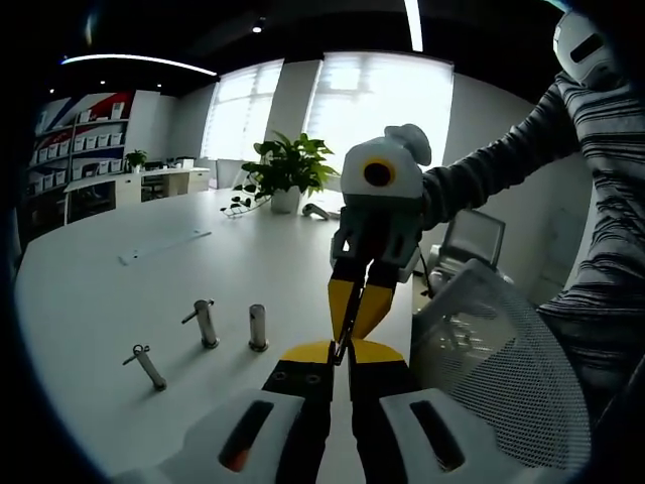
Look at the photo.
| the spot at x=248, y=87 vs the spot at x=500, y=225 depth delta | 1.42 meters |
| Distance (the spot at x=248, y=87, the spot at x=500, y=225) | 4.14 meters |
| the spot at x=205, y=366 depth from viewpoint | 0.19 meters |
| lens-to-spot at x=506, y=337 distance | 0.20 meters |
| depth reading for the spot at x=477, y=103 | 1.74 meters |
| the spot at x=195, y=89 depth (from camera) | 3.08 meters |
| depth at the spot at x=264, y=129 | 2.85 meters |
